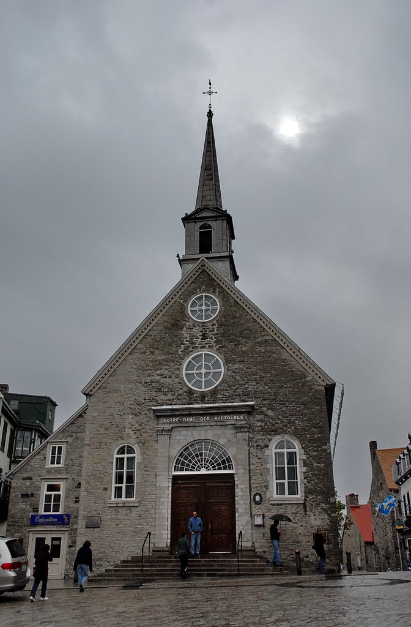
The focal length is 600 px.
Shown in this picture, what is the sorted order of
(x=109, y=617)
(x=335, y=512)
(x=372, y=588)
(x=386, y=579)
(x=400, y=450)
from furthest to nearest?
(x=400, y=450)
(x=335, y=512)
(x=386, y=579)
(x=372, y=588)
(x=109, y=617)

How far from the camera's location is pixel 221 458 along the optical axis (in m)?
23.9

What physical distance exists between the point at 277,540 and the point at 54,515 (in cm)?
940

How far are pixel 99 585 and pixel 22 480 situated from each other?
26.1ft

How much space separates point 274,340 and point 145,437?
6622mm

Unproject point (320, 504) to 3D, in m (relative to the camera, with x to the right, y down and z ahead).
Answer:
(4.27, 7.08, 22.36)

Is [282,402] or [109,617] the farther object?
[282,402]

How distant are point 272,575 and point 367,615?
1095 cm

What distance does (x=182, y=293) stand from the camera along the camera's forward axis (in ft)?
88.3

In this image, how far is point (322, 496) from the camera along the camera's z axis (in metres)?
22.5

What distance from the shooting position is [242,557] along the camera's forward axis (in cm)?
2156

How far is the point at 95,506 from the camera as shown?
78.1 feet

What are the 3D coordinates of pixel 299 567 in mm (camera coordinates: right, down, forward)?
(3222, 8645, 20578)

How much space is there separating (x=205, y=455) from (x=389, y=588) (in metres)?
10.7

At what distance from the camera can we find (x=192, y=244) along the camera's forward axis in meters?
30.7

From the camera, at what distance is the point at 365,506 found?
58.6m

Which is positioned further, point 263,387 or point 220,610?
point 263,387

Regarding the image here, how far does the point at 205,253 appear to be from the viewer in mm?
30438

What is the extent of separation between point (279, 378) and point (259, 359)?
1168 millimetres

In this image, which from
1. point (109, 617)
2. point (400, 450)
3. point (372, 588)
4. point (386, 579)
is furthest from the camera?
point (400, 450)

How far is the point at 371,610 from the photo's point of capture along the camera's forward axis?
10234 millimetres

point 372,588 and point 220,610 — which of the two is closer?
point 220,610

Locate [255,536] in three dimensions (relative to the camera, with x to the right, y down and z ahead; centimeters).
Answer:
(186, 820, 2225)
